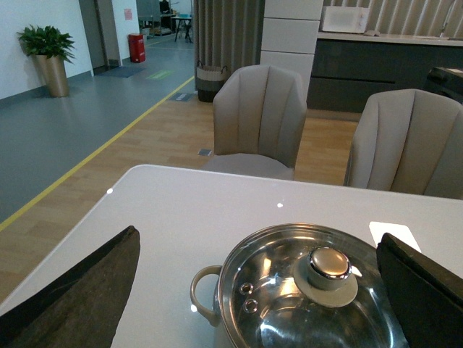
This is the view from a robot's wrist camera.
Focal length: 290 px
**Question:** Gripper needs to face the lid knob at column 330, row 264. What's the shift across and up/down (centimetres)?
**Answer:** right by 9.5 centimetres and down by 15.9 centimetres

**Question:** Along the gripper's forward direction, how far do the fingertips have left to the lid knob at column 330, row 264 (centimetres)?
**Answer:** roughly 13.9 centimetres

